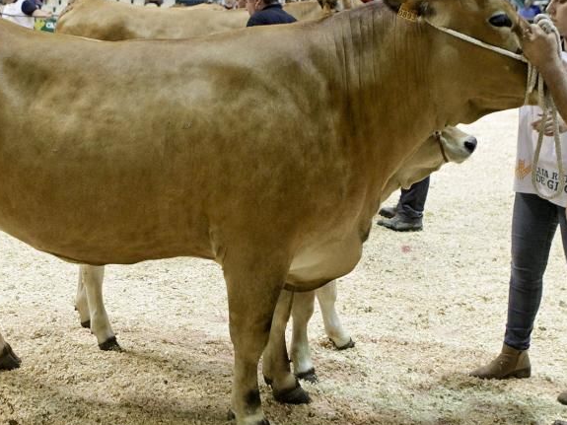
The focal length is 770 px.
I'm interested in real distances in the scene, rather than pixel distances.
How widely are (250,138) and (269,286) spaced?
1.99 feet

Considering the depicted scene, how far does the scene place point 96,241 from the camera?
10.7ft

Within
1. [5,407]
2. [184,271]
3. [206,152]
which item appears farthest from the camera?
[184,271]

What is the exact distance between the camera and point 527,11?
18273 mm

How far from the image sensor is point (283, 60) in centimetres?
321

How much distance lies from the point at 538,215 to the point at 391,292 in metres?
1.81

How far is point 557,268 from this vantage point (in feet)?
19.6

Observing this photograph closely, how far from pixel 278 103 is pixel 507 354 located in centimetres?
196

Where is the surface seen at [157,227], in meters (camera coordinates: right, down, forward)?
(-0.52, 0.06, 3.19)

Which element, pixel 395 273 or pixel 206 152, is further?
pixel 395 273

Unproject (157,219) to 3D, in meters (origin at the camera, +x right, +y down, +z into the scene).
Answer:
(-0.52, 0.03, 3.17)

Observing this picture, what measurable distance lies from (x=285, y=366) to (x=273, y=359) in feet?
0.23

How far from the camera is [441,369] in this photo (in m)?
4.25

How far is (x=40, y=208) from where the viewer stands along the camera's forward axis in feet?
10.6

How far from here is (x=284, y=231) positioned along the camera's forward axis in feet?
10.2

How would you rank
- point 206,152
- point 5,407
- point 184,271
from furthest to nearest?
point 184,271 > point 5,407 > point 206,152

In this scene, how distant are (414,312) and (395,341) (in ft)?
1.79

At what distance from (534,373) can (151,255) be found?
223cm

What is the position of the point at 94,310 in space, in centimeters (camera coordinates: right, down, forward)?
(-106, 54, 430)

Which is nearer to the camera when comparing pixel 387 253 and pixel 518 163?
pixel 518 163

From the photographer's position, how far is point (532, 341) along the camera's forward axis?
4614 mm

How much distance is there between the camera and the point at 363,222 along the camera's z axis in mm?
3549

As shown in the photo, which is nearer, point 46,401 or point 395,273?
point 46,401
